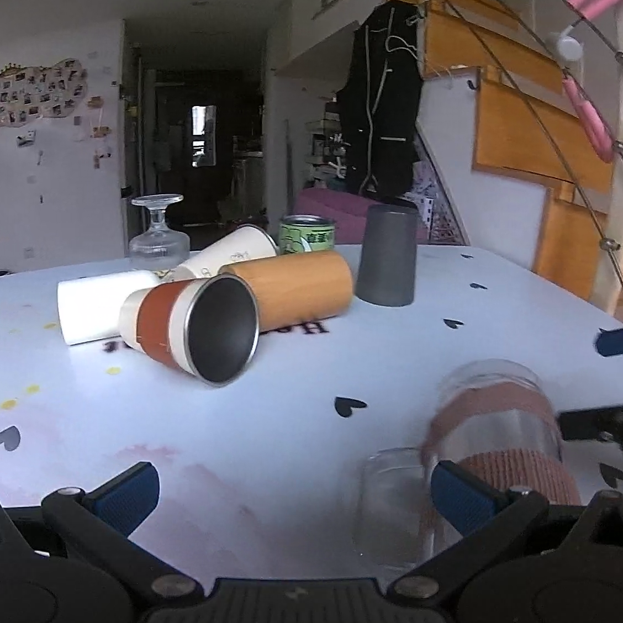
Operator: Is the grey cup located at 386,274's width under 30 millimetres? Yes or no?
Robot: No.
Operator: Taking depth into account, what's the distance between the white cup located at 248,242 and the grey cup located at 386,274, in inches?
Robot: 6.4
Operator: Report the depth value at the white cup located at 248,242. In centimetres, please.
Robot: 44.5
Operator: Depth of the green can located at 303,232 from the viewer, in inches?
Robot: 18.9
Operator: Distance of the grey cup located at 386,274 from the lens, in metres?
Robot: 0.460
